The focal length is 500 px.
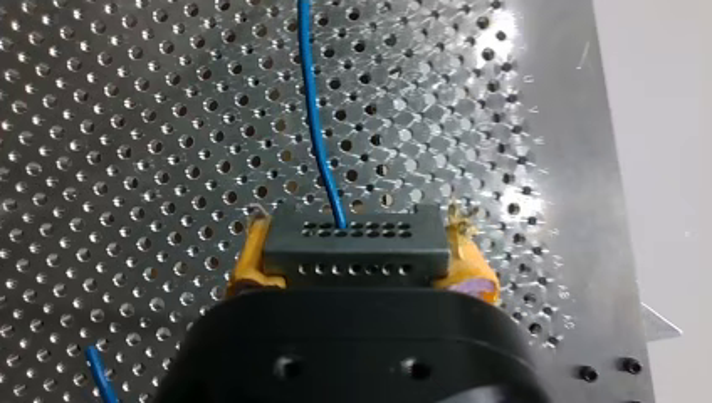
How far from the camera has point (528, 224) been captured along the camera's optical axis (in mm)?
328

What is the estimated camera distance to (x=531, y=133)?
324 mm

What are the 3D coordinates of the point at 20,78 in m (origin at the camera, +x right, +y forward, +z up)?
(-0.211, 0.319, 0.082)

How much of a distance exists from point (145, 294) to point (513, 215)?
0.245 meters

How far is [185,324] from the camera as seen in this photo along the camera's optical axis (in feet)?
1.088

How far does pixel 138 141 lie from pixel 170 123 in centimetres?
2.4

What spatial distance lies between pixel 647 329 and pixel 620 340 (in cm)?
3.3

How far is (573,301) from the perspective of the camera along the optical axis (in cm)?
33.2

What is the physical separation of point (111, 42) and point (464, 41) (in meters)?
0.223

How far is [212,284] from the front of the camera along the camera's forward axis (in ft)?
1.079

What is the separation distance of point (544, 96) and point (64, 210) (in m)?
0.317

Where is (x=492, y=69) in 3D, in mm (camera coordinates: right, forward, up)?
(88, 321, 87)

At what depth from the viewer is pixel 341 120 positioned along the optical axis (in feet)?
1.071

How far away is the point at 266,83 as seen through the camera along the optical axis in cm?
32.0

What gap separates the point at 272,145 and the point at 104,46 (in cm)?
12.2

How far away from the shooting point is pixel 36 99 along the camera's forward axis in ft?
1.051

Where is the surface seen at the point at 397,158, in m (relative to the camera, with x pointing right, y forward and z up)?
(0.027, 0.324, 0.031)

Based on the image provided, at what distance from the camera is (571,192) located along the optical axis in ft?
1.072
